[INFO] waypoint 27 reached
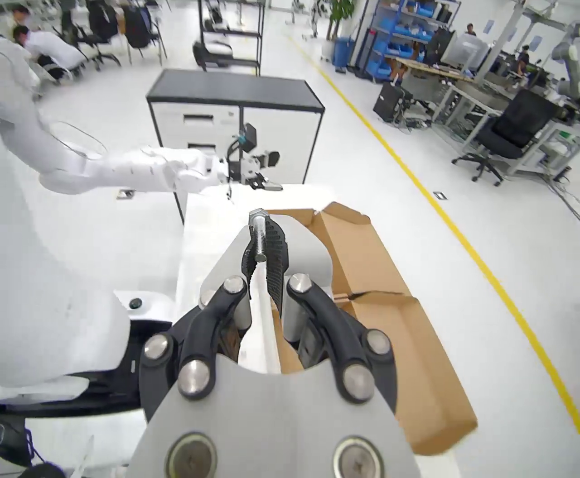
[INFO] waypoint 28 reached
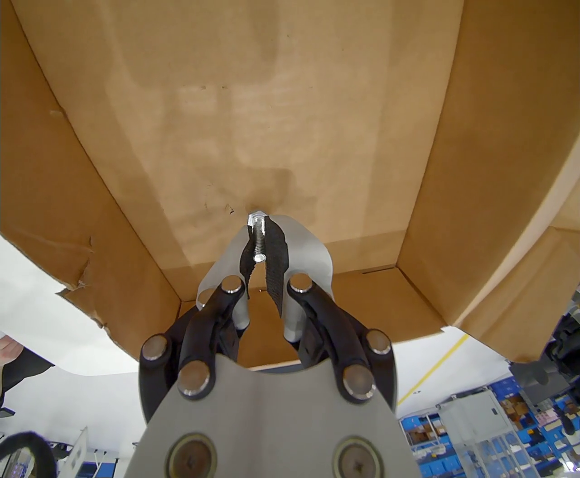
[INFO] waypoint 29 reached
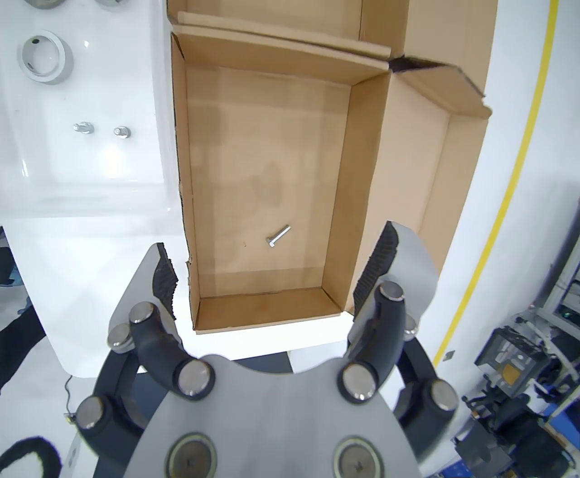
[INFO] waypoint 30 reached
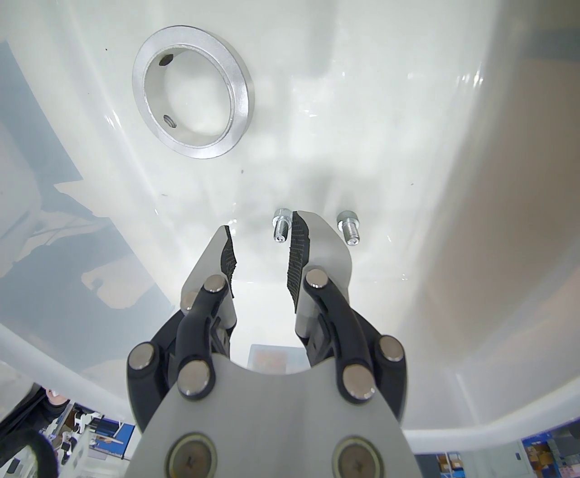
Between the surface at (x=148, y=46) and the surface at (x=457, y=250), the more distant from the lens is the surface at (x=457, y=250).
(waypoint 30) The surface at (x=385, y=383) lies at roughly 0.06 m from the camera.
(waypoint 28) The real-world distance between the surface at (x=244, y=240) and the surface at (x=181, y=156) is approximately 0.06 m.
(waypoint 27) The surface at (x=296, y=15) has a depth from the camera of 5.25 m.
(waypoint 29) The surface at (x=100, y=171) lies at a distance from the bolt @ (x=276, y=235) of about 0.23 m.
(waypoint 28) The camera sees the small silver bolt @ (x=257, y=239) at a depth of 0.13 m.
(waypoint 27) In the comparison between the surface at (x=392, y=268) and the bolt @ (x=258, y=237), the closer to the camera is the bolt @ (x=258, y=237).
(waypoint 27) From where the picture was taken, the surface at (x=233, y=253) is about 0.11 m away.
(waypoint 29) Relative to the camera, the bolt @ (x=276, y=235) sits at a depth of 0.32 m.
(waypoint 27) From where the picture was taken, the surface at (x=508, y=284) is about 1.60 m away.
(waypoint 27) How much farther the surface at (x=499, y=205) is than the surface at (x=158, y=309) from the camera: 1.38 m.
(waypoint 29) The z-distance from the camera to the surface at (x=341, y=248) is 0.33 m.
